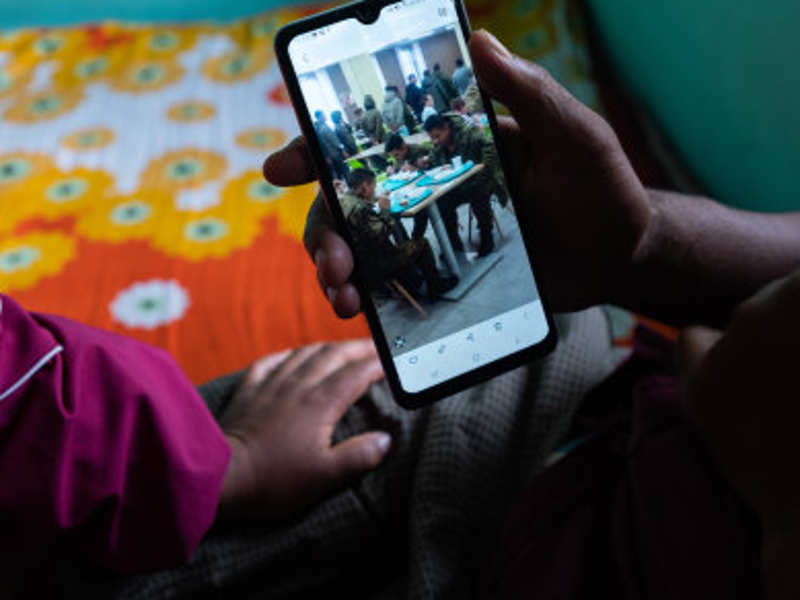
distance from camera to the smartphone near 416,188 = 433 mm.
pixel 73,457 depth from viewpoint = 416 mm.
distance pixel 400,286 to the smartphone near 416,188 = 39 mm.
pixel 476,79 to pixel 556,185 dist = 60 mm.
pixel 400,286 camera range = 439 mm.
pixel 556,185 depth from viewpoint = 460 mm.
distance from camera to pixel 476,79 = 427 mm.
